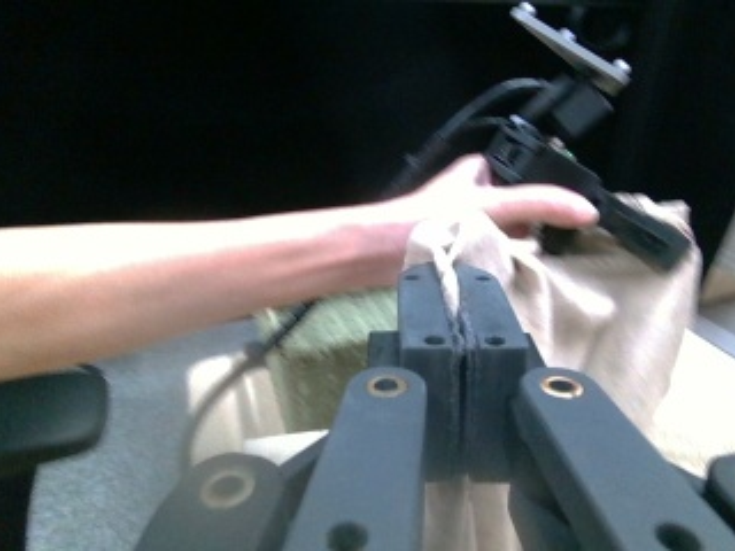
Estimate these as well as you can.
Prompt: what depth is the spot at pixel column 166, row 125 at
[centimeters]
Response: 116.4 cm

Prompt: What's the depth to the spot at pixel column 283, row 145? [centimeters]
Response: 127.8 cm

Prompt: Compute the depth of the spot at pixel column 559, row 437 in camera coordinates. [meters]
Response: 0.059 m

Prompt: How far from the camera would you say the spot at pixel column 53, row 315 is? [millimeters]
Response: 271 mm

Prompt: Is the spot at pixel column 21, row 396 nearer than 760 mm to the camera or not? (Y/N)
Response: Y

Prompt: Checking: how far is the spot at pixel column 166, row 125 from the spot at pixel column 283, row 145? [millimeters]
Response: 272 mm

